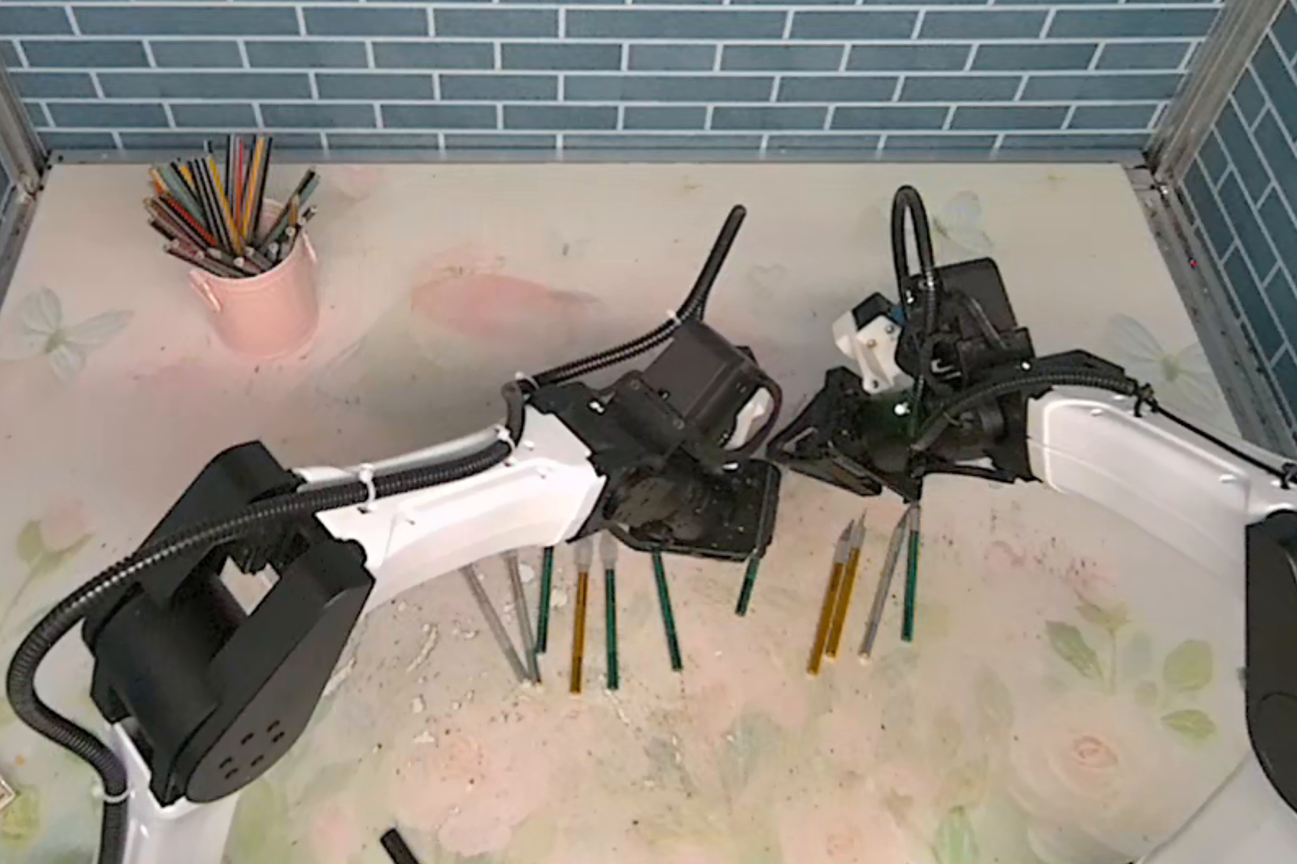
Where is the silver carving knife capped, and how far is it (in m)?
(885, 595), 0.933 m
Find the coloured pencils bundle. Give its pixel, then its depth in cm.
(209, 209), 100.3 cm
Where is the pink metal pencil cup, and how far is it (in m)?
(276, 313), 1.034 m
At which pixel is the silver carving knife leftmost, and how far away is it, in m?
(510, 613), 0.924 m
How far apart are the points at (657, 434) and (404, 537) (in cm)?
21.8
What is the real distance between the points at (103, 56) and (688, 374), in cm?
74.5
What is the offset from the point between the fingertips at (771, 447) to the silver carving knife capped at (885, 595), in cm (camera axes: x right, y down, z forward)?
8.9, 11.6, 0.1
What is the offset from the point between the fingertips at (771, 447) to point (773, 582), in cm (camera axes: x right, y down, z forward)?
0.4, 10.9, 1.4
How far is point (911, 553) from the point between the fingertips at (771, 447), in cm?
14.9
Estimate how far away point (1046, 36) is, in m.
1.159
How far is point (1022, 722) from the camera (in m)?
0.878
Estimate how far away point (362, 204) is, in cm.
120.3
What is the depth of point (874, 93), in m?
1.218
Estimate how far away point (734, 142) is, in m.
1.261
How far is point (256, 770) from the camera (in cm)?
52.2
